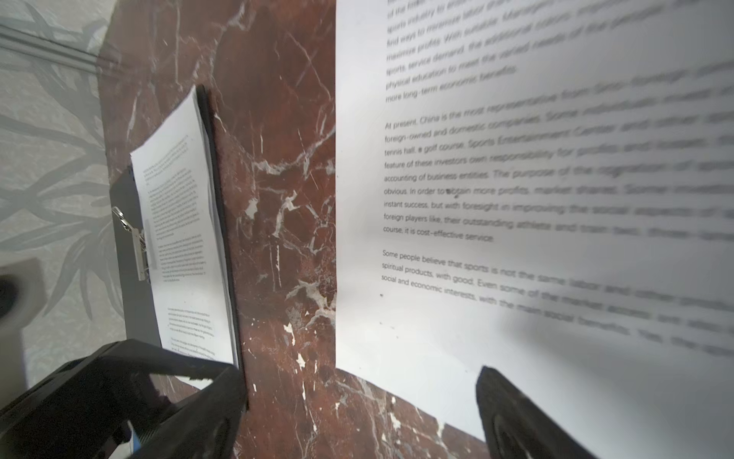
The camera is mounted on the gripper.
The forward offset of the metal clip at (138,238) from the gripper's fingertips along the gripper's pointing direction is 28.1 centimeters.
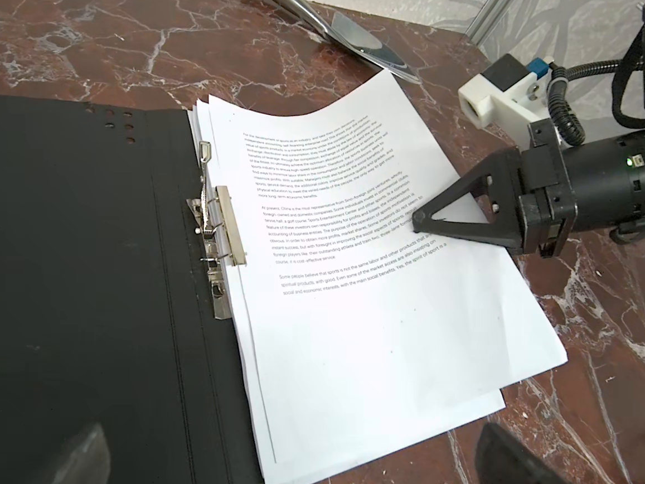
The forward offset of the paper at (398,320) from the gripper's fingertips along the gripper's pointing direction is 18.0 centimeters.
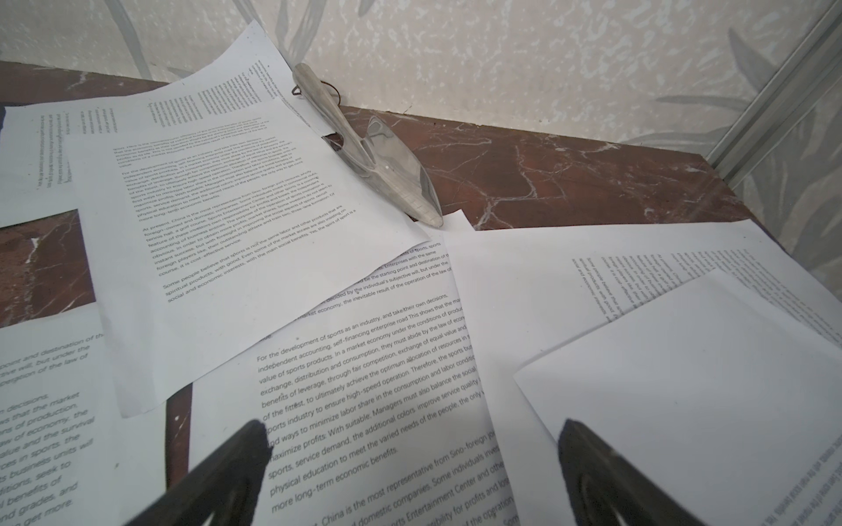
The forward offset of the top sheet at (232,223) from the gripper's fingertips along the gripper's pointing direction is 17.1 centimeters.
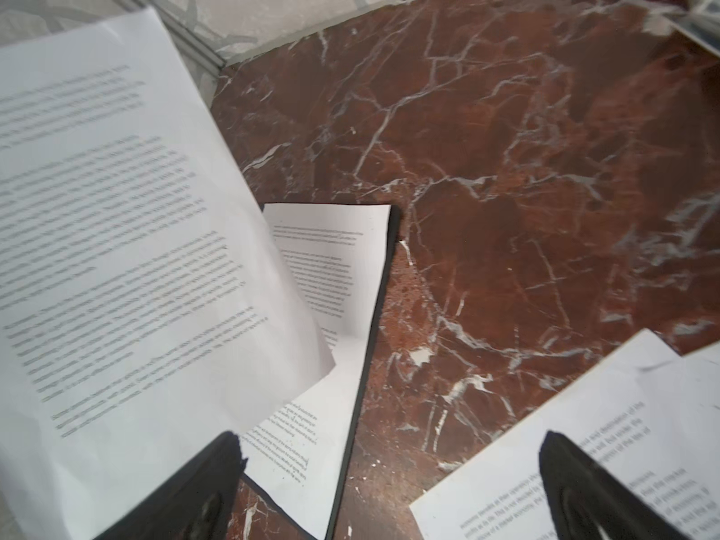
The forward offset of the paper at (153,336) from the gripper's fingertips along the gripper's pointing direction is 10.8 centimeters.
